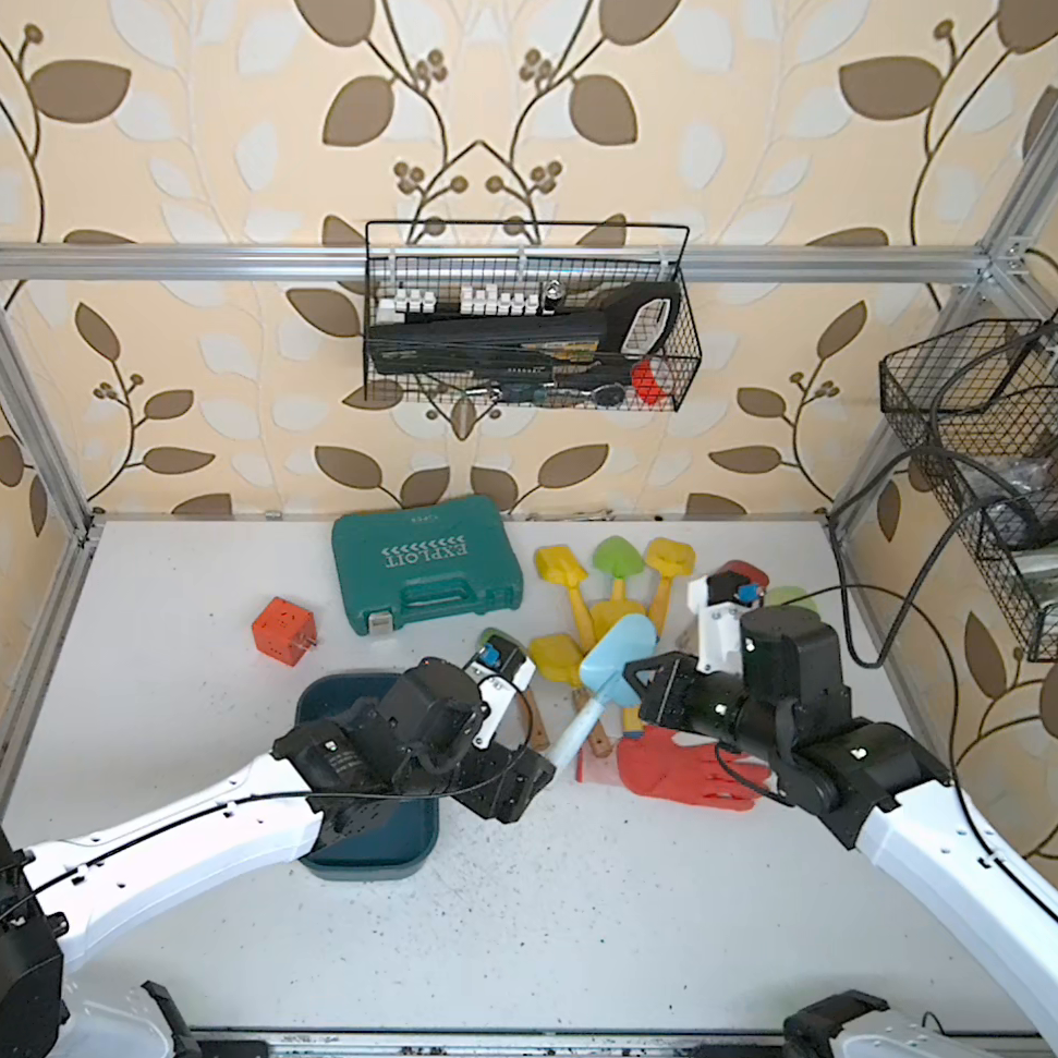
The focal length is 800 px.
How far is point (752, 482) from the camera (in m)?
1.209
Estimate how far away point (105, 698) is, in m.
1.039
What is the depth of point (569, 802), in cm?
94.0
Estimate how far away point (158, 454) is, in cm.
116.9
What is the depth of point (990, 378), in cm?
87.7
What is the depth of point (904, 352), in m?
0.853
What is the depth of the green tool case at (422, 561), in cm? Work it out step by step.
Opposite edges: (336, 575), (509, 547)
Real span ≈ 25.0 cm
Span in the image = √((509 − 336)² + (575 − 547)²) = 175 px
Distance from the camera = focal length × real span / span in the image = 800 × 25.0 / 175 = 114.3 cm
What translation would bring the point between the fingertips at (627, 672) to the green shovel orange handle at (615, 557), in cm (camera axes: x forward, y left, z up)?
37.6, -8.3, 13.4
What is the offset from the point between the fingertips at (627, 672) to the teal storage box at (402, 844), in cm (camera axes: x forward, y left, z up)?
4.1, 22.3, -18.4
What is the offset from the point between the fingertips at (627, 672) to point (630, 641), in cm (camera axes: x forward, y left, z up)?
-0.8, -0.1, 3.2
